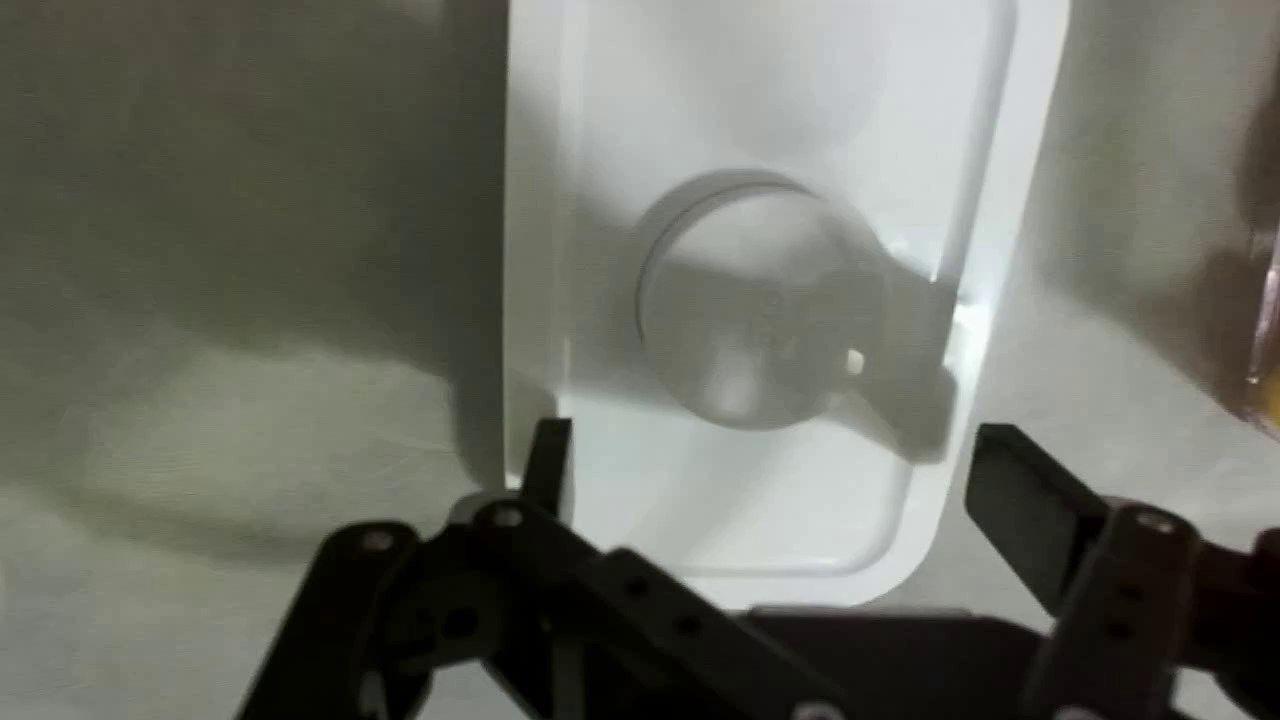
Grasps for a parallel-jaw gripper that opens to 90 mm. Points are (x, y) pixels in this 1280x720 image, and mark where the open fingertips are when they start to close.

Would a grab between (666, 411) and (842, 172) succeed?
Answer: Yes

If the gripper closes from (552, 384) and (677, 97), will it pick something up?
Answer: No

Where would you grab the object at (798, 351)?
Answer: [[638, 413], [888, 168]]

